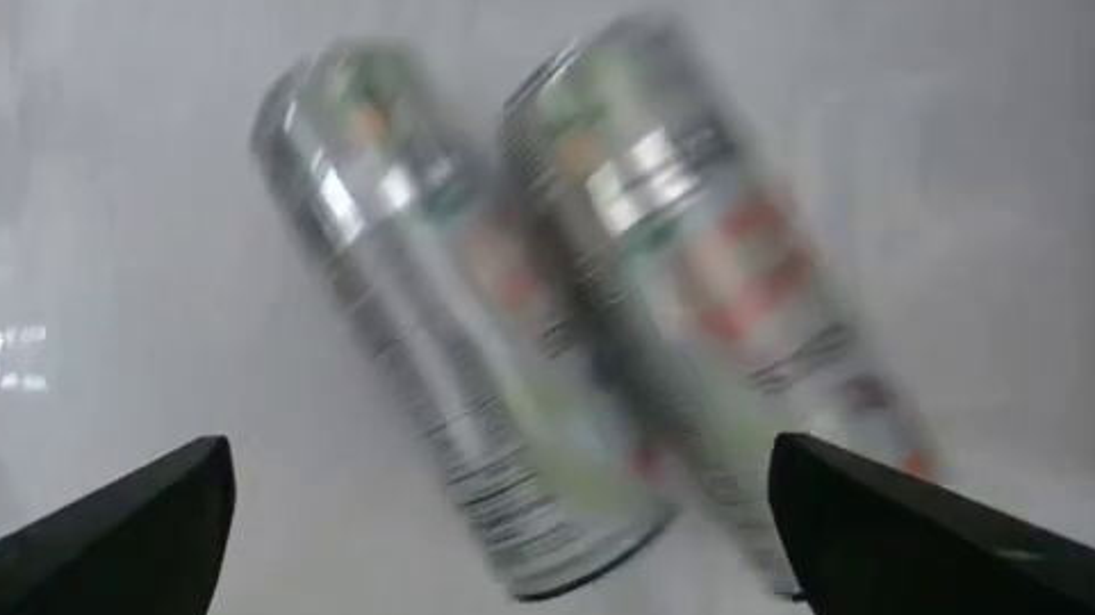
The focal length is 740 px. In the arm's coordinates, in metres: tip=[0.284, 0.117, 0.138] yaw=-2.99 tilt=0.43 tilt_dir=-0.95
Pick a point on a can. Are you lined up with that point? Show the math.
Can: pixel (383, 185)
Going straight down, the gripper lands at: (549, 429)
Offset right in the picture: about -0.041 m
Offset up in the picture: about 0.062 m
Picture right, in the arm's axes = (cos(yaw), sin(yaw)) = (cos(-2.99), sin(-2.99)) = (-0.989, -0.151)
Picture up, in the arm's axes = (-sin(yaw), cos(yaw)) = (0.151, -0.989)
Move = offset right * picture right + offset up * picture up = -0.041 * (-0.989, -0.151) + 0.062 * (0.151, -0.989) = (0.050, -0.055) m
Goal = tip + move = (0.284, 0.117) + (0.050, -0.055) = (0.334, 0.062) m
Length of the move = sqrt(0.050^2 + (-0.055)^2) = 0.074 m
Lined up (within 0.02 m)? 0.074 >= 0.02, so no
